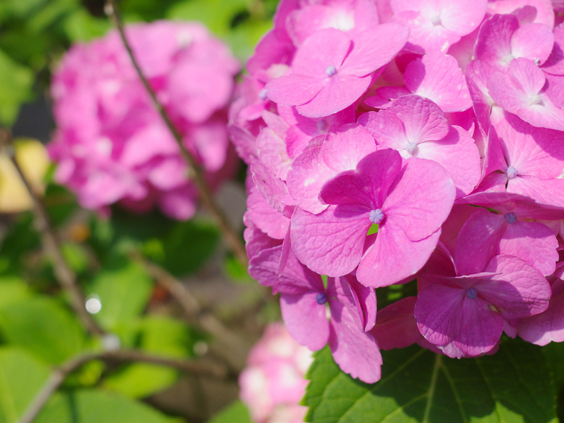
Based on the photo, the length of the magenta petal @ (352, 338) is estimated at 2.4cm.
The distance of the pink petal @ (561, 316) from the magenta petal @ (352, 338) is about 4.5cm.
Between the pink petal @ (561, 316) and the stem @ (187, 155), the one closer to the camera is the pink petal.
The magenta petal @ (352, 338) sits 15.4cm from the camera.
